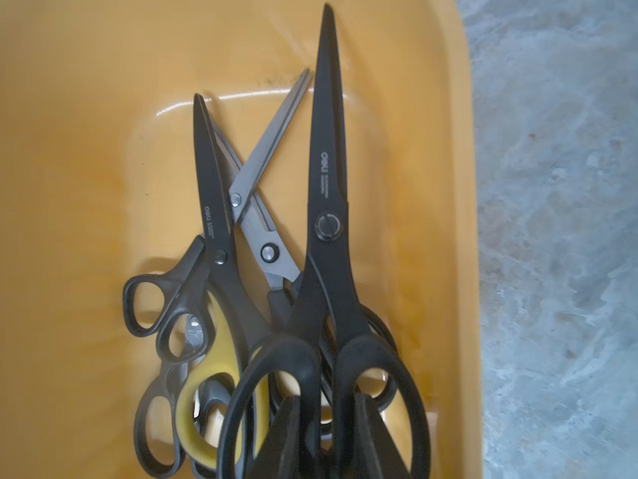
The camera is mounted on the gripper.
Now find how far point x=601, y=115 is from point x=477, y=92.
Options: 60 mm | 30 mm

60 mm

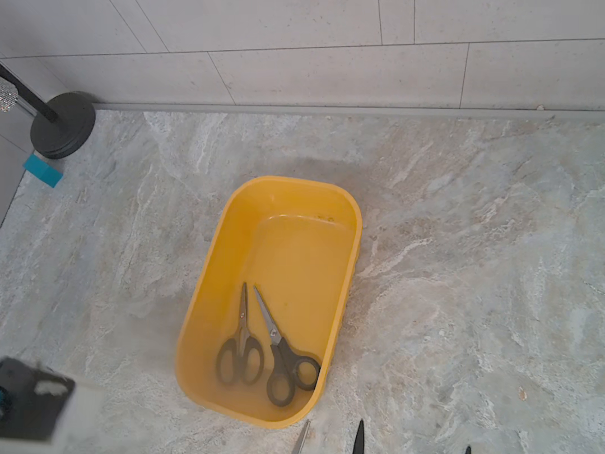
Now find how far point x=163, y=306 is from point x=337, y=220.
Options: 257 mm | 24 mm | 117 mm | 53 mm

257 mm

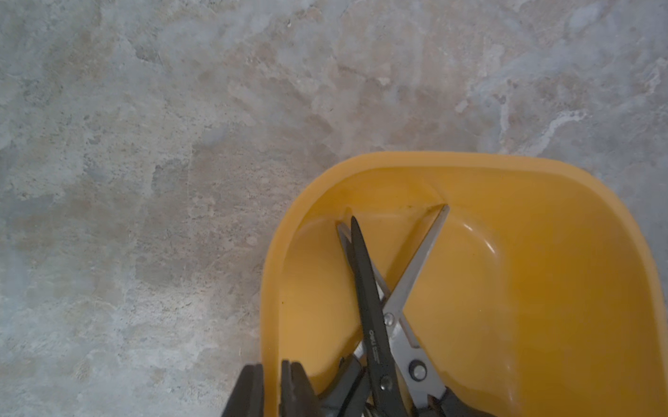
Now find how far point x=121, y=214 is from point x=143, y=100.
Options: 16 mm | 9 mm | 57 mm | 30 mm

57 mm

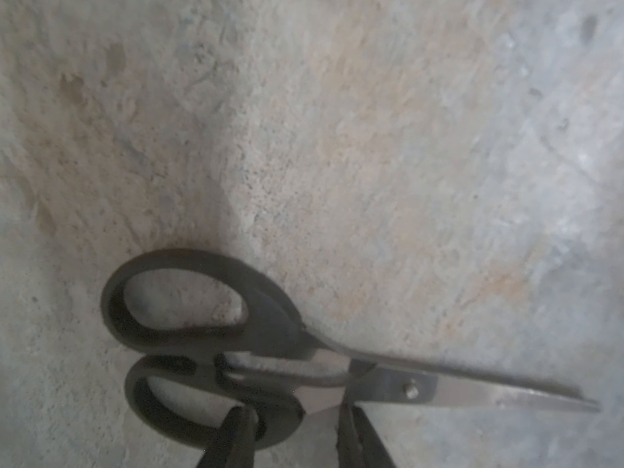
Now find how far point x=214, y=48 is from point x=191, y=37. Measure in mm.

5 mm

